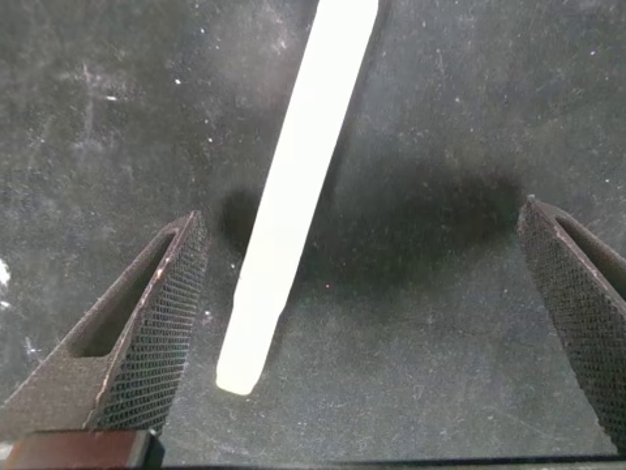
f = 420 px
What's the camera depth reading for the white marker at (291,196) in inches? 5.0 in.
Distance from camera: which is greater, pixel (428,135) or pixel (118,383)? Pixel (428,135).
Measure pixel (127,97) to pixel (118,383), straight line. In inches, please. 3.7 in.
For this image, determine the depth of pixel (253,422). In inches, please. 5.9 in.
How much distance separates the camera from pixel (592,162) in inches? 5.1 in.
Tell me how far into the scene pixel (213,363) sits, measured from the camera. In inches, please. 5.8 in.
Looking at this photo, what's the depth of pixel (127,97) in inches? 5.3 in.
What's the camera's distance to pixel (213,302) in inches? 5.6 in.
